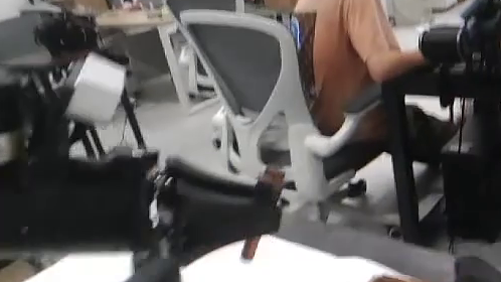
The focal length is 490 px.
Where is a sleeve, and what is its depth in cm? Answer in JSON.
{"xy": [368, 26], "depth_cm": 141.5}
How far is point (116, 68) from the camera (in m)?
0.275
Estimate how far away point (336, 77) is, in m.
1.576
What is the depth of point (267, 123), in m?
1.585
